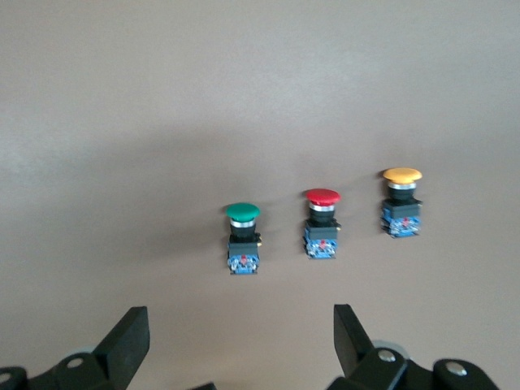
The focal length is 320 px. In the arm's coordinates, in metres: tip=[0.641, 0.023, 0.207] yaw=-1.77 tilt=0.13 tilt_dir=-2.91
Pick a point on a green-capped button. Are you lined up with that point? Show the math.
Green-capped button: at (239, 211)
Where the gripper would land: (241, 212)
Offset right in the picture ~ -0.002 m
Offset up in the picture ~ 0.000 m
Picture right, in the arm's axes = (cos(yaw), sin(yaw)) = (cos(-1.77), sin(-1.77)) = (-0.198, -0.980)
Picture up, in the arm's axes = (-sin(yaw), cos(yaw)) = (0.980, -0.198)
Move = offset right * picture right + offset up * picture up = -0.002 * (-0.198, -0.980) + 0.000 * (0.980, -0.198) = (0.000, 0.002) m
Target = tip + move = (0.641, 0.023) + (0.000, 0.002) = (0.641, 0.025) m
Length of the move = sqrt(0.000**2 + 0.002**2) = 0.002 m
Lined up (within 0.02 m)? 0.002 < 0.02, so yes
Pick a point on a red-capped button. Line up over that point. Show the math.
Red-capped button: at (322, 197)
Where the gripper would land: (241, 212)
Offset right in the picture ~ 0.090 m
Offset up in the picture ~ 0.014 m
Picture right, in the arm's axes = (cos(yaw), sin(yaw)) = (cos(-1.77), sin(-1.77)) = (-0.198, -0.980)
Picture up, in the arm's axes = (-sin(yaw), cos(yaw)) = (0.980, -0.198)
Move = offset right * picture right + offset up * picture up = 0.090 * (-0.198, -0.980) + 0.014 * (0.980, -0.198) = (-0.004, -0.091) m
Target = tip + move = (0.641, 0.023) + (-0.004, -0.091) = (0.637, -0.068) m
Length of the move = sqrt((-0.004)**2 + (-0.091)**2) = 0.091 m
Already lined up (within 0.02 m)? 0.091 >= 0.02, so no
